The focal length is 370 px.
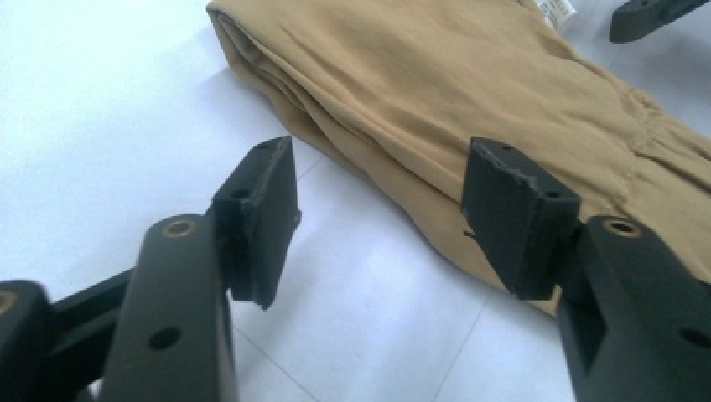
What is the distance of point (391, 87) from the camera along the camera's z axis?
0.143 m

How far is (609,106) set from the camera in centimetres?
16.2

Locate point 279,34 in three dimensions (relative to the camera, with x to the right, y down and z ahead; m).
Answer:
(-0.029, -0.064, 0.139)

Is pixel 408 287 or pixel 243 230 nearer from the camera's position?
pixel 243 230

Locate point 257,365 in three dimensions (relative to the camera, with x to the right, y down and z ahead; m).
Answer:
(-0.033, 0.055, 0.121)

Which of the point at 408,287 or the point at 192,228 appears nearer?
the point at 192,228

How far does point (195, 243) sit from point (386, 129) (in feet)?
0.273

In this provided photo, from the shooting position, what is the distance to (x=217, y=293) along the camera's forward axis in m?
0.061

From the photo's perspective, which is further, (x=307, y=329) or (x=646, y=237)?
(x=307, y=329)

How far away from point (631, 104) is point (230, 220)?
7.17 inches

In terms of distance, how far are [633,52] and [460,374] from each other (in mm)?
272

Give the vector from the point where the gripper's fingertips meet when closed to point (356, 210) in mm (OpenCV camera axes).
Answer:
(-4, 8, 47)

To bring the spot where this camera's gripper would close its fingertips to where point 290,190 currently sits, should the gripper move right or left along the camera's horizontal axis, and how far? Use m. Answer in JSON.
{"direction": "left", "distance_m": 0.024}

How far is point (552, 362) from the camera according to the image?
0.144 metres

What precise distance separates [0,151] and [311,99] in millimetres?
115

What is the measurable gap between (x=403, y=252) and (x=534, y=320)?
0.061 m

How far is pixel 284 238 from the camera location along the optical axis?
98 mm

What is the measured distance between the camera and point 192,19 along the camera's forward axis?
7.19 inches

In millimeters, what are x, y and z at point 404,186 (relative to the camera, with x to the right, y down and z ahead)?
(20, -6, 145)

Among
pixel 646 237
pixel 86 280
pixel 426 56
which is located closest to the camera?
pixel 646 237

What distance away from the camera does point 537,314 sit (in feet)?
0.500

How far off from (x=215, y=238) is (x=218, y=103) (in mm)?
108

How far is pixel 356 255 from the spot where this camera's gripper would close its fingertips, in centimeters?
4.6

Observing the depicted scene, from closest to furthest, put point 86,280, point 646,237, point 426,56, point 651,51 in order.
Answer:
1. point 646,237
2. point 86,280
3. point 426,56
4. point 651,51

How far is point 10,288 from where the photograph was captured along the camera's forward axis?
2.36 inches

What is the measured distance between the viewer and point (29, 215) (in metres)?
0.125

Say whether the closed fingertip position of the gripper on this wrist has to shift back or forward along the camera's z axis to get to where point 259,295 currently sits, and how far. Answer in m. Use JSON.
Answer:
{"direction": "back", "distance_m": 0.022}
